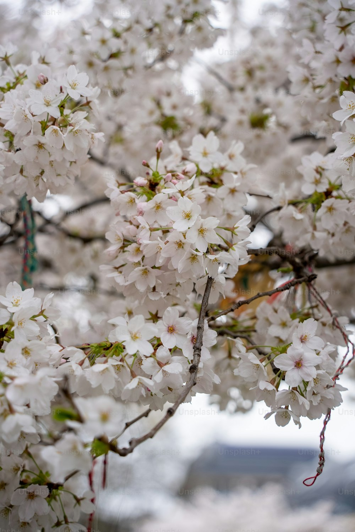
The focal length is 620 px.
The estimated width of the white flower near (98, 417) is 0.039 m.
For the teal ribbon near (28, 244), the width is 0.014 m.
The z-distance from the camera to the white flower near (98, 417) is 0.431 m.
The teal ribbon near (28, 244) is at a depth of 0.822 m.
